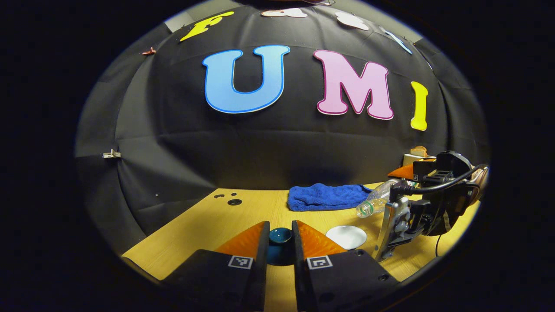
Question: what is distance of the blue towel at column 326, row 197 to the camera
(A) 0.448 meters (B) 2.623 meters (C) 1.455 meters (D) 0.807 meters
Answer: A

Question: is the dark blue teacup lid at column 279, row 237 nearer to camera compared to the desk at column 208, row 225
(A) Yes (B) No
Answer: A

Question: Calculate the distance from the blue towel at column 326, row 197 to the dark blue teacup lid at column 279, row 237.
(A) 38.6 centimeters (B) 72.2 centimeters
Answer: A

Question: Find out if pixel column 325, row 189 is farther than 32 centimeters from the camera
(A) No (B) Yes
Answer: B

